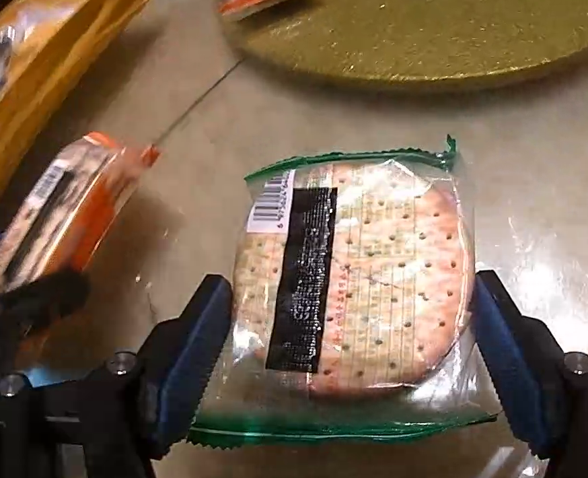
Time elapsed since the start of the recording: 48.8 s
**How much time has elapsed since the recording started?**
48.8 seconds

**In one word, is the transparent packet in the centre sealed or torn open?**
Sealed

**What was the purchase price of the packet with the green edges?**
The price cannot be determined from the photo.

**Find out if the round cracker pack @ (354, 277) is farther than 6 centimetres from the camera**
Yep.

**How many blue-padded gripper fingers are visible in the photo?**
Two fingers

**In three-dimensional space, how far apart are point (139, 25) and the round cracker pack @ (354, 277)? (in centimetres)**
Around 36.0 centimetres, point to point.

